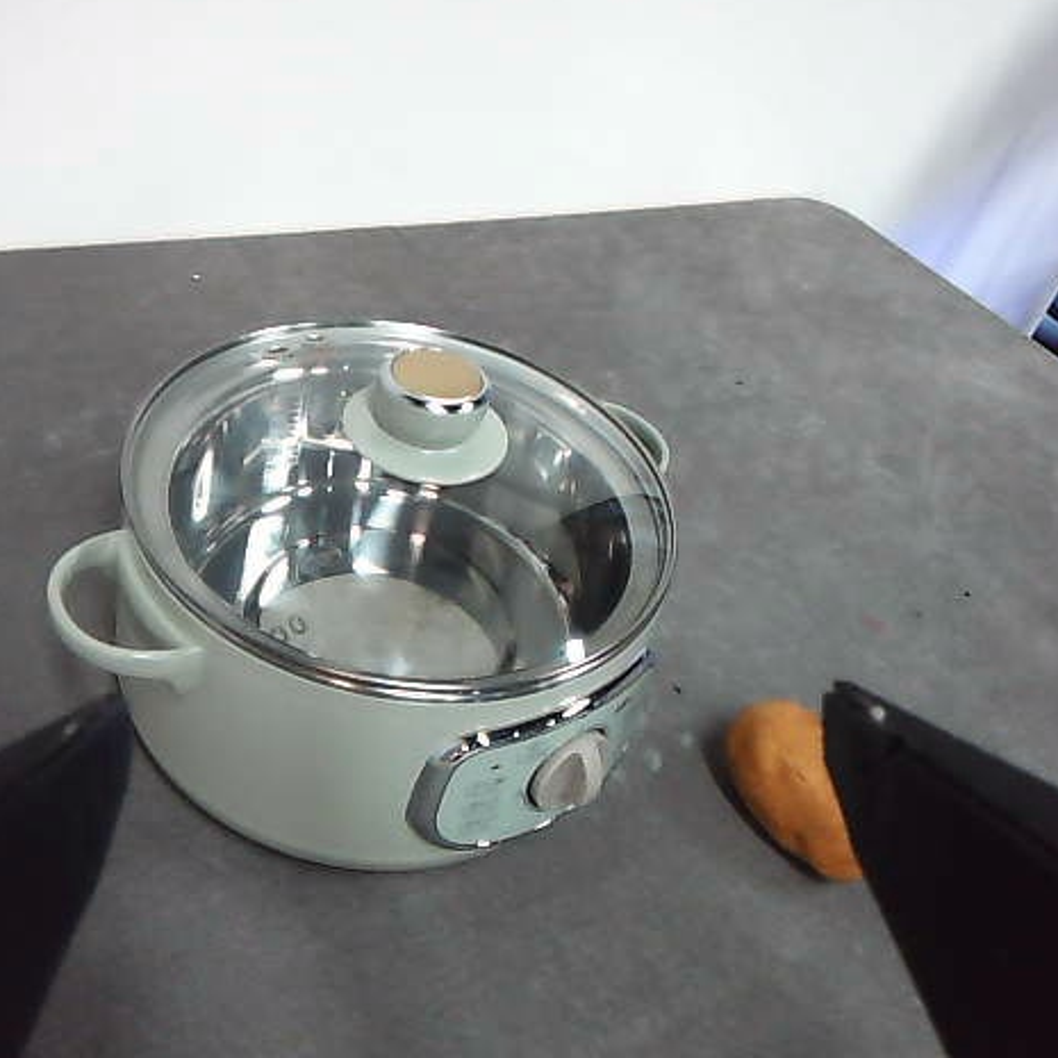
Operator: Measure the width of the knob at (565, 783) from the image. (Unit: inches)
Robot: about 1.3 in
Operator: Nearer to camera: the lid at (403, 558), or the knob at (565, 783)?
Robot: the knob
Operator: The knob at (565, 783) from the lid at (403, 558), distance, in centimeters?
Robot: about 19.4 cm
